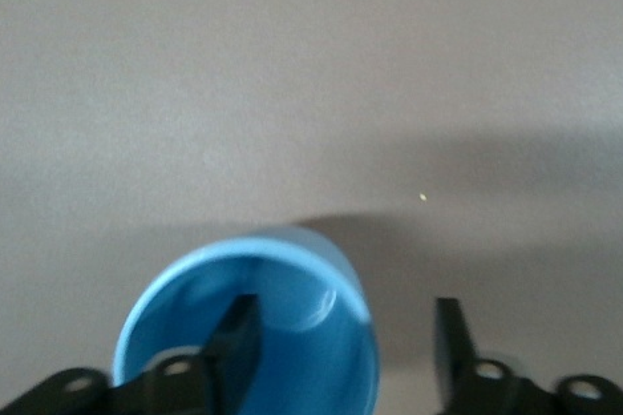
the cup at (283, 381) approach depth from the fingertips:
0.048 metres
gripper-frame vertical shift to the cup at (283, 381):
down 0.040 metres
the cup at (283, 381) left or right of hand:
left
